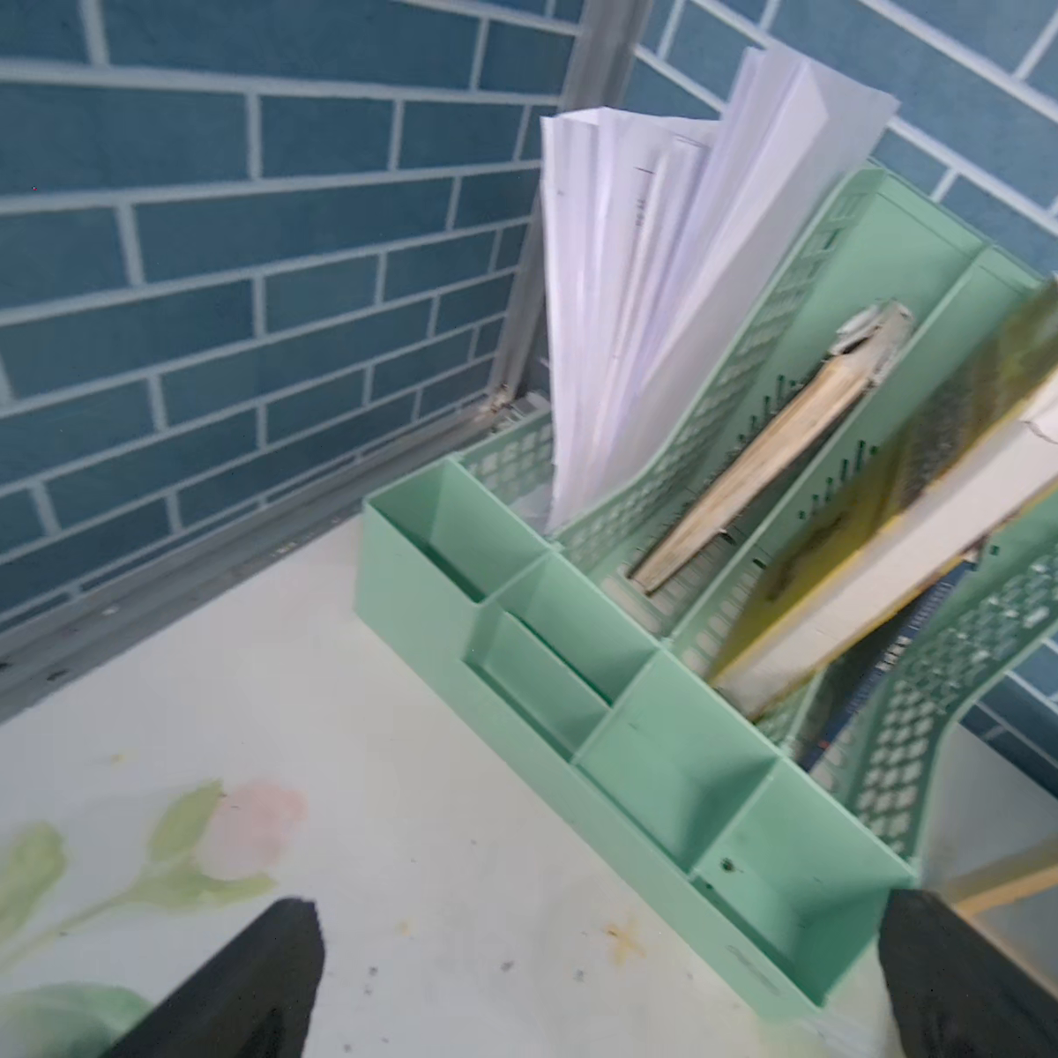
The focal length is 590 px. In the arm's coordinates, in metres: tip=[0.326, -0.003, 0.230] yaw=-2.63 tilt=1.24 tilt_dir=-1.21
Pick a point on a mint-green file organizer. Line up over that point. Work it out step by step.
Mint-green file organizer: pixel (652, 733)
Spot straight below the gripper: (391, 1054)
Gap right in the picture ≈ 0.112 m
Gap up in the picture ≈ 0.140 m
Picture right, in the arm's axes = (cos(yaw), sin(yaw)) = (cos(-2.63), sin(-2.63)) = (-0.872, -0.490)
Picture up, in the arm's axes = (-sin(yaw), cos(yaw)) = (0.490, -0.872)
Move = gap right * picture right + gap up * picture up = 0.112 * (-0.872, -0.490) + 0.140 * (0.490, -0.872) = (-0.029, -0.177) m
New position = tip + move = (0.326, -0.003) + (-0.029, -0.177) = (0.297, -0.180) m
Distance to move = sqrt((-0.029)^2 + (-0.177)^2) = 0.179 m
Lined up to begin with (within 0.02 m)? 0.179 >= 0.02, so no
